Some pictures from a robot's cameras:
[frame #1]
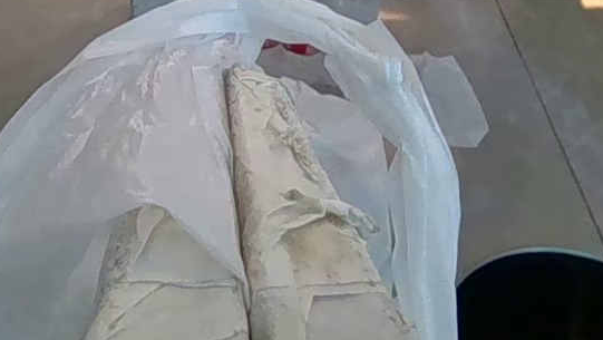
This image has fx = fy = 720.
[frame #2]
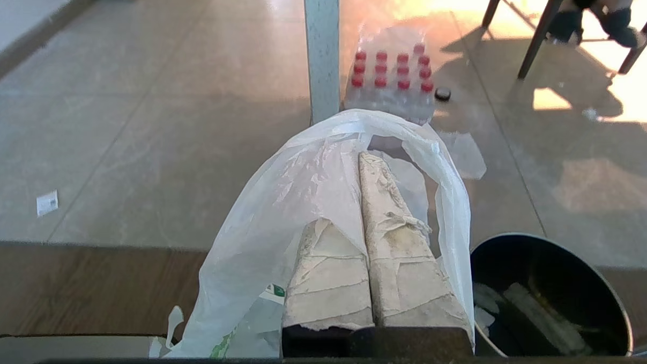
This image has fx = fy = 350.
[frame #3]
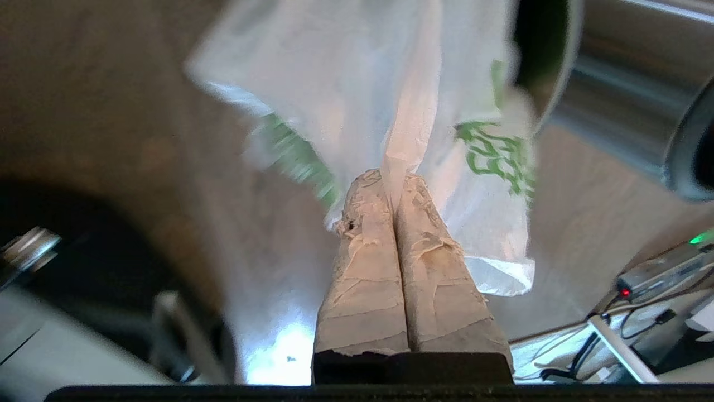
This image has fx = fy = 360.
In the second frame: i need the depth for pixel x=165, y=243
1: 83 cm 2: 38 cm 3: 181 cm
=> 1
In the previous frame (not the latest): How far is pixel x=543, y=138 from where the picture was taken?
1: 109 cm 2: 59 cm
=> 1
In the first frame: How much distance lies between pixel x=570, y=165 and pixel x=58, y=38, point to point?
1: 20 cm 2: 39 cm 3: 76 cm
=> 3
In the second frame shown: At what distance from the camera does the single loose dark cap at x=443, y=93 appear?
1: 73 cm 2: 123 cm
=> 2
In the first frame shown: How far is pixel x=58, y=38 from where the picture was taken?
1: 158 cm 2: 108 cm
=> 2
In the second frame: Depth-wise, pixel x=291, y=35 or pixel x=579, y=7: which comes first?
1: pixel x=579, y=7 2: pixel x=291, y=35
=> 1
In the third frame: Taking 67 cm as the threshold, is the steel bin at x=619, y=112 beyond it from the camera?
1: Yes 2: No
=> 2
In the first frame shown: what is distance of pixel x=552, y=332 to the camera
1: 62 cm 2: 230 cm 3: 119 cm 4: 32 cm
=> 1
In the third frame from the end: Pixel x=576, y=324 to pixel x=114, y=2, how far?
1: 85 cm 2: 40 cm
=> 1
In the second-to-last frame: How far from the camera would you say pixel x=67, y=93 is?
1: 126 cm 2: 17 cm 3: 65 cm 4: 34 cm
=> 1
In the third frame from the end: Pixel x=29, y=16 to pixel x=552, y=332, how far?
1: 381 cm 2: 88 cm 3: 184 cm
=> 2
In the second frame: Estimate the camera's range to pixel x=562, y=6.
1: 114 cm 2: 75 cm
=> 1
